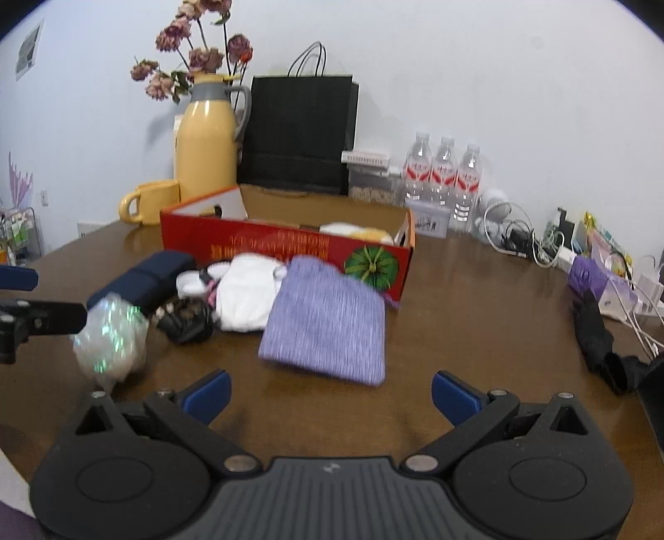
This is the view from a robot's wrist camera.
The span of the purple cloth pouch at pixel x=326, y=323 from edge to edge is 4 inches.
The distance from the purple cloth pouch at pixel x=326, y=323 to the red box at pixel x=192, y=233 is 9 inches.
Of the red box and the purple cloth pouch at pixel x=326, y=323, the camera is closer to the purple cloth pouch.
